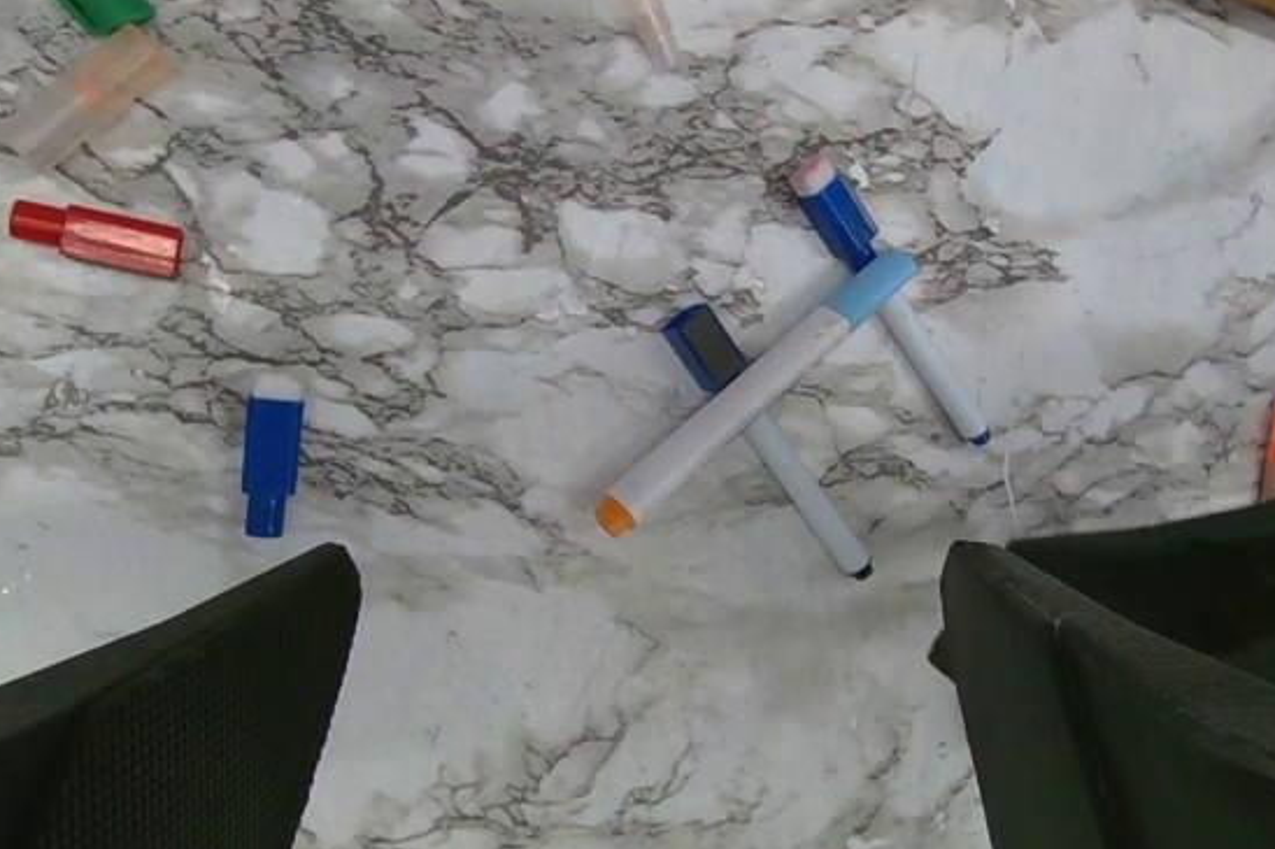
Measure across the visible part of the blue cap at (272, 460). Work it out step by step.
Actual size ≈ 4.0 cm
Edges: (268, 537), (277, 376)
Size in pixels = sqrt((277 - 268)^2 + (537 - 376)^2) = 161 px
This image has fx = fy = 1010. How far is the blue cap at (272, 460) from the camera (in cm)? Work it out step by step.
Distance = focal length * actual size / size in pixels = 1010 * 4.0 / 161 = 25.1 cm
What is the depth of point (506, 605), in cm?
28.3
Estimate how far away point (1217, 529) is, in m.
0.233
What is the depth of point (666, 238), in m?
0.293
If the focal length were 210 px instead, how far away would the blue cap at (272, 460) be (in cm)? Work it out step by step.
Distance = focal length * actual size / size in pixels = 210 * 4.0 / 161 = 5.2 cm
